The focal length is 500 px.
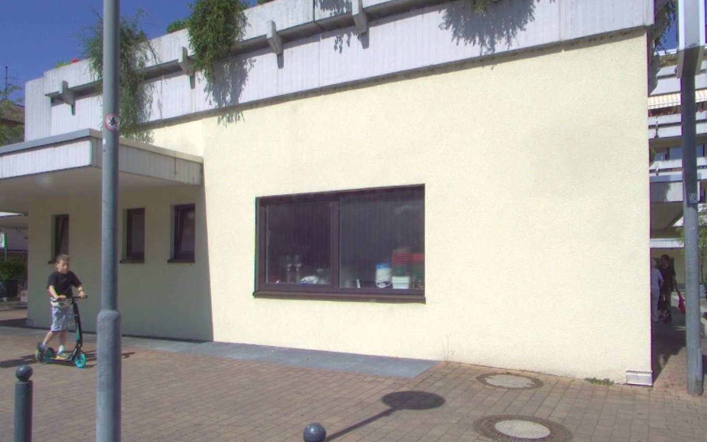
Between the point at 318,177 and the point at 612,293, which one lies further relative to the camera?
the point at 318,177

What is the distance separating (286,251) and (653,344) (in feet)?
21.6

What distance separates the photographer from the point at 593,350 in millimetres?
5765

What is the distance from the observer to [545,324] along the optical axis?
6.05 metres

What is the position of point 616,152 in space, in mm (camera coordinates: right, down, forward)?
(3034, -760, 5852)

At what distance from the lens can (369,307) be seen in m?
7.16

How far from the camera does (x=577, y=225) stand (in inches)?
236

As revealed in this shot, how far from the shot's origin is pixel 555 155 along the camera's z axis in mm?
6163

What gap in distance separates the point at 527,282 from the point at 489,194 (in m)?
1.17

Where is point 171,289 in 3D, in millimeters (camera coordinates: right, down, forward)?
(-3217, 1162, 8874)

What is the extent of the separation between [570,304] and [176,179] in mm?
6245

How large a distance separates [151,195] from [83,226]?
208 cm

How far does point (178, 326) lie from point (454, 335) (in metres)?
5.09

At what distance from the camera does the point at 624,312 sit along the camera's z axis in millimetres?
5669

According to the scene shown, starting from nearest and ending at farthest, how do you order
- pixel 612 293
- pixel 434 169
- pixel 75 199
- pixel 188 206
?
pixel 612 293 → pixel 434 169 → pixel 188 206 → pixel 75 199

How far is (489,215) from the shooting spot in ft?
21.3

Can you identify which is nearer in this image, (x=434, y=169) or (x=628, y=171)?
(x=628, y=171)

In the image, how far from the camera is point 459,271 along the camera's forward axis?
21.7 feet

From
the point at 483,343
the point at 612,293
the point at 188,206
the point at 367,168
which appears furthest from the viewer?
the point at 188,206

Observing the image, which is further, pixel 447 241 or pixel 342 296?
pixel 342 296

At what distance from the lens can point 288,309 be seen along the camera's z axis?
7837mm

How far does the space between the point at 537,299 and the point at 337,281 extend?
2877 mm

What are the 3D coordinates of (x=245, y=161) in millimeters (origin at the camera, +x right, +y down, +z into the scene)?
(-1794, -941, 8488)
